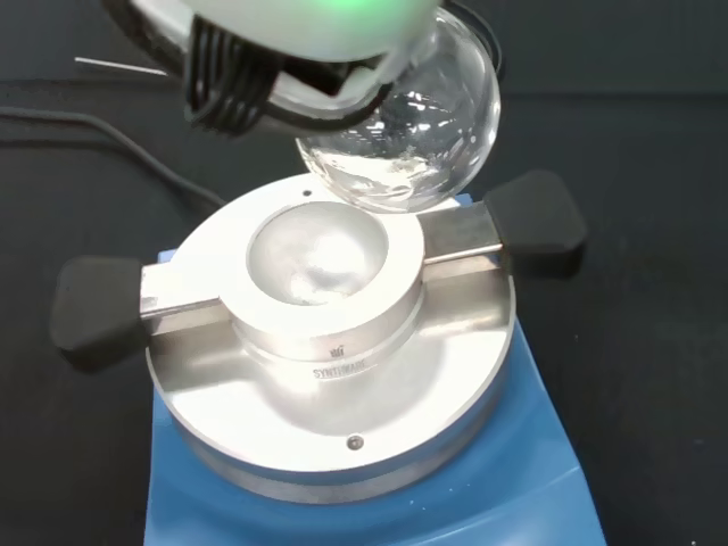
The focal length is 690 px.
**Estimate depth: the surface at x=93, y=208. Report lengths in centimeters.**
I'd estimate 44.0 cm.

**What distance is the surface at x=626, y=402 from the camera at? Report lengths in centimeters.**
Its depth is about 33.6 cm.

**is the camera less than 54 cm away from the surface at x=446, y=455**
Yep.

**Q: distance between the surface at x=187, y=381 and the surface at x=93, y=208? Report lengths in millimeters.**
Close to 229 mm.

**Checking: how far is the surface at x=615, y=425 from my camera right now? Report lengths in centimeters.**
That's 32.9 cm.

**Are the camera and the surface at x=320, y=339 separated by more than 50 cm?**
Nope.

